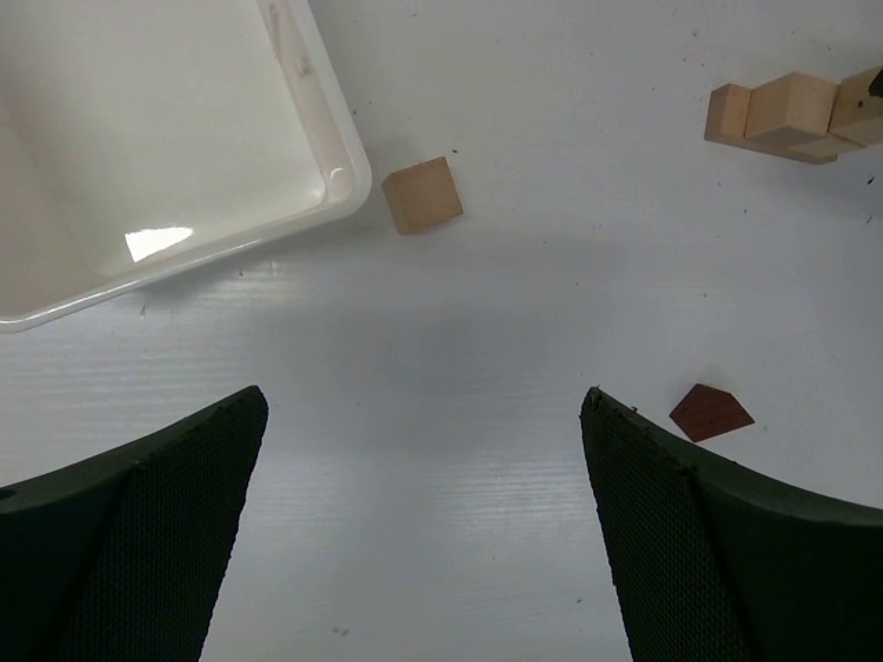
1. What horizontal direction, left or right, takes the maroon block seen at x=711, y=411 to the white tray seen at x=345, y=173 in this picture?
left
2. right or left: where does the loose tan cube seen at x=420, y=192 have to go to get to the maroon block seen at x=711, y=411?
right
3. Up or down in the image: which way must the maroon block seen at x=711, y=411 move to reach the loose tan cube seen at x=420, y=192?
up
4. Would the gripper's fingertips be past the white tray seen at x=345, y=173 after a 110 millimetres push forward? Reply YES or NO.
NO
5. The maroon block seen at x=711, y=411 is the goal: which vertical direction on screen gets the white tray seen at x=345, y=173 there?
down
